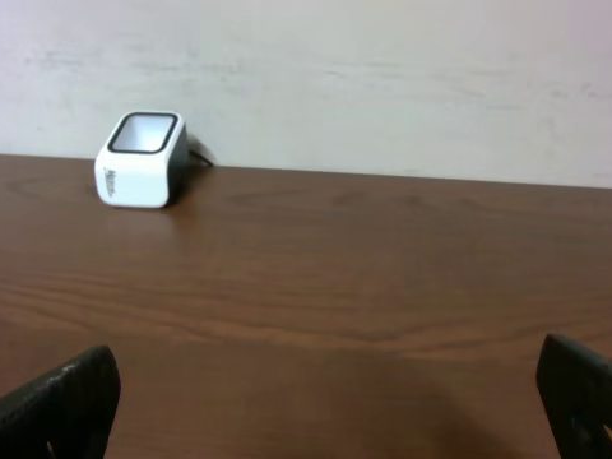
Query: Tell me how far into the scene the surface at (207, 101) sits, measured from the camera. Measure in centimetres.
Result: About 57.3 cm.
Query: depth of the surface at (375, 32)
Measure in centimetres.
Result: About 50.5 cm.
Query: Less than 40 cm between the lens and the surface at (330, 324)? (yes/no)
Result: Yes.
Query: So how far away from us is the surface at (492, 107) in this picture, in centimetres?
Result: About 53.3 cm.
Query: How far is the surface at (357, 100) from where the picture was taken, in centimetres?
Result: About 54.8 cm.
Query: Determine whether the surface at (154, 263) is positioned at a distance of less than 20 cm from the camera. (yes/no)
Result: No.
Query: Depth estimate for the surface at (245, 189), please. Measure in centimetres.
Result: About 55.2 cm.
